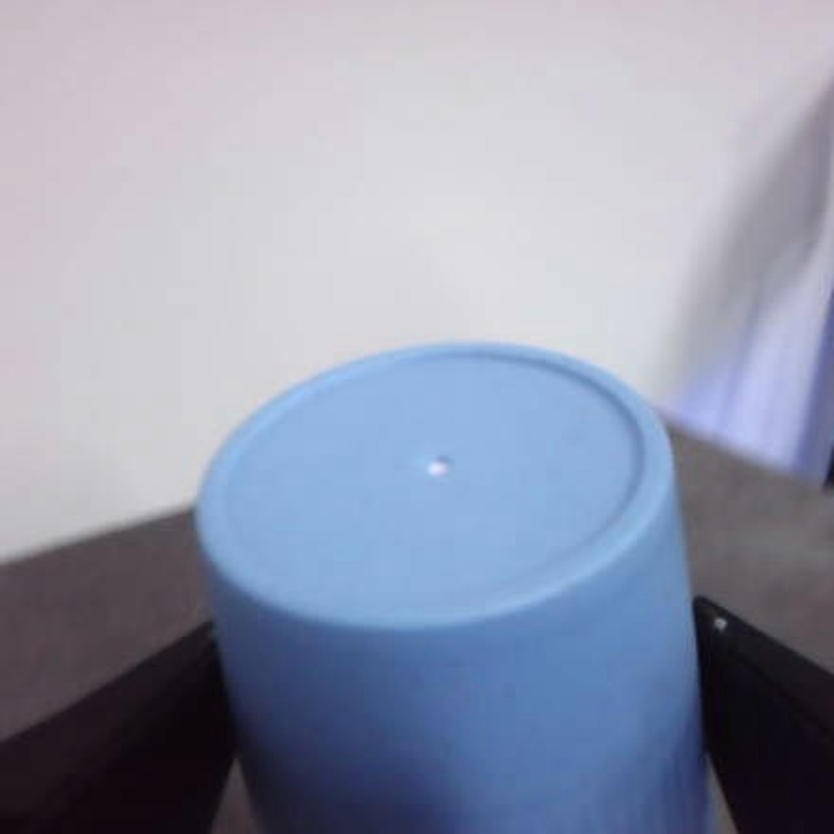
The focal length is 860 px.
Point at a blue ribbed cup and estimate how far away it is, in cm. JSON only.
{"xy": [440, 531], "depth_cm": 9.0}
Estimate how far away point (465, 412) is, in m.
0.105
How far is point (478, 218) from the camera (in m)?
0.798
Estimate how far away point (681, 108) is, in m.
0.899
